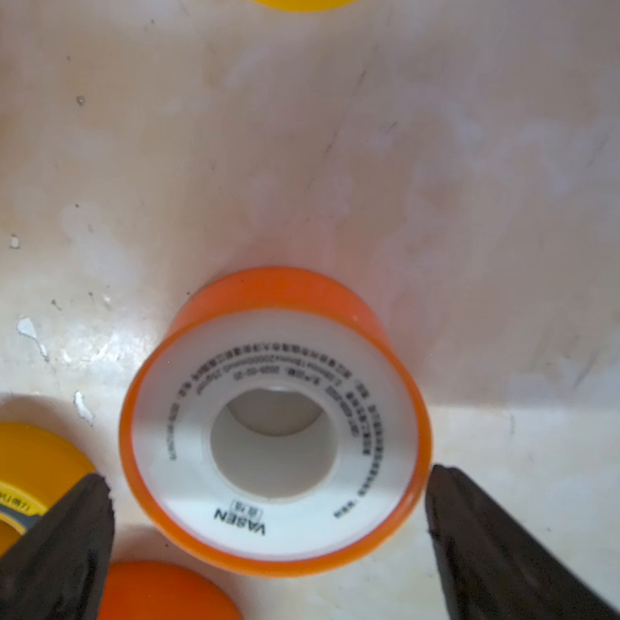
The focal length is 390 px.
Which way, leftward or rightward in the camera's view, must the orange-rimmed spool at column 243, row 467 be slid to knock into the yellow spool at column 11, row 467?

leftward

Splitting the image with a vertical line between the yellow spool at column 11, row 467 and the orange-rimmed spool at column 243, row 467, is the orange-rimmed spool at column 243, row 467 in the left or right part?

right

